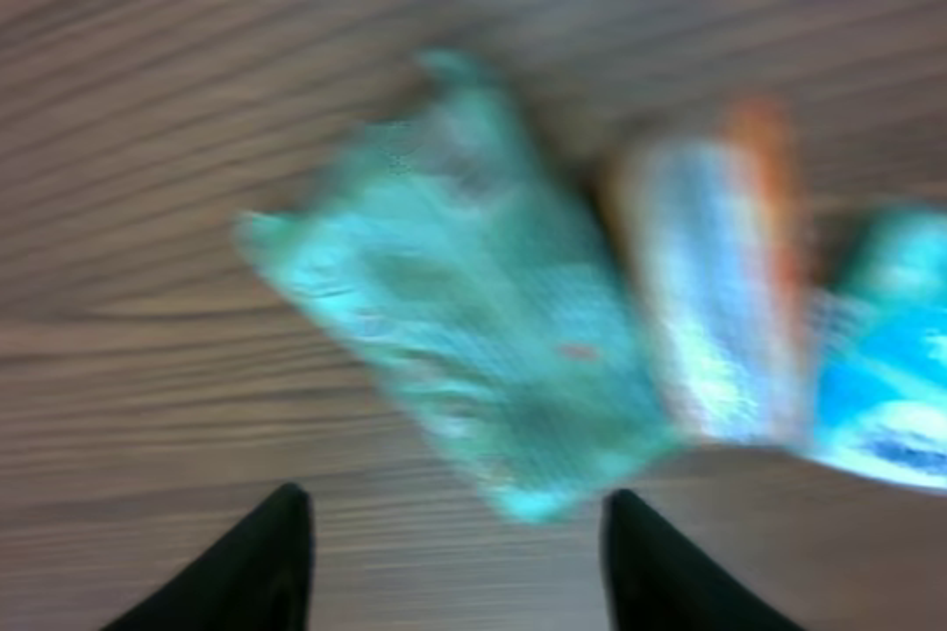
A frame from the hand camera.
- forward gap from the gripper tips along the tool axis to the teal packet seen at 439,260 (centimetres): 7
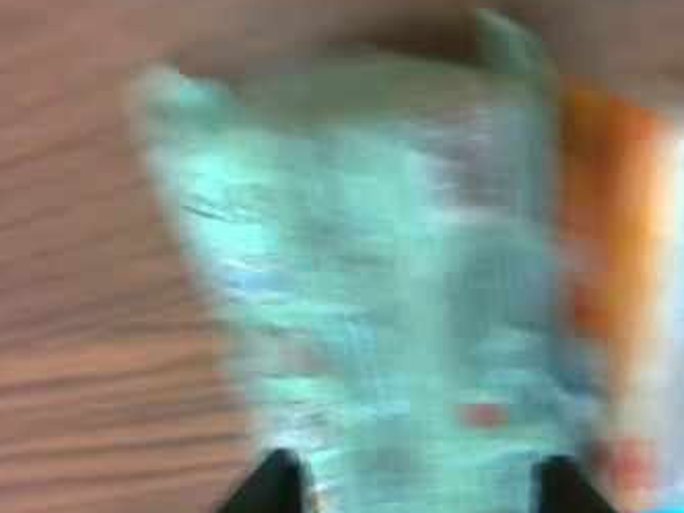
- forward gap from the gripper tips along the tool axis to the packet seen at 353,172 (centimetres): 4
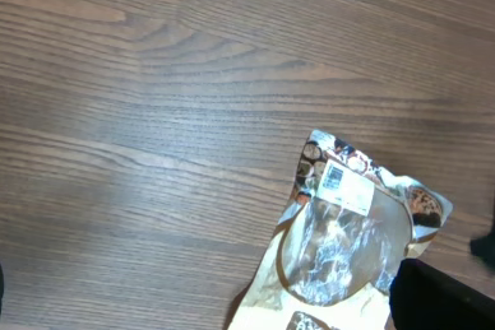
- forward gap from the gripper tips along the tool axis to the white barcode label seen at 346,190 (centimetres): 29
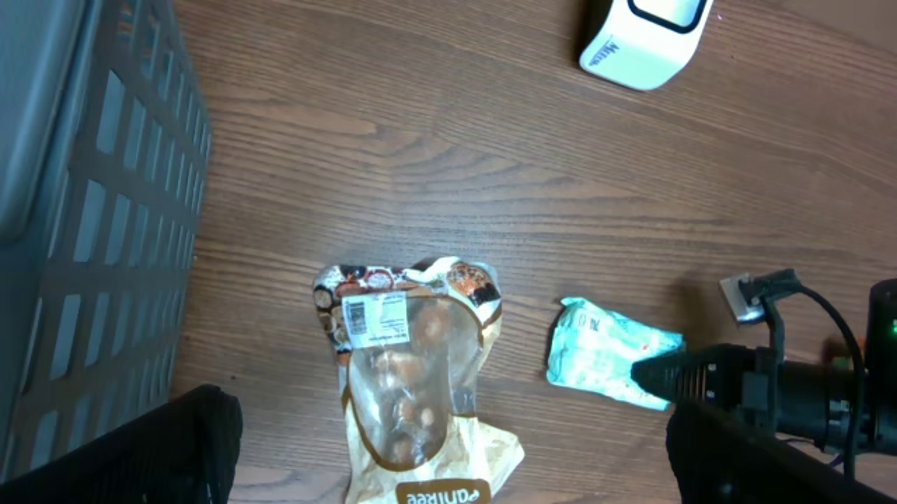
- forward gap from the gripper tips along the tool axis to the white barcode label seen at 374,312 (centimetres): 22
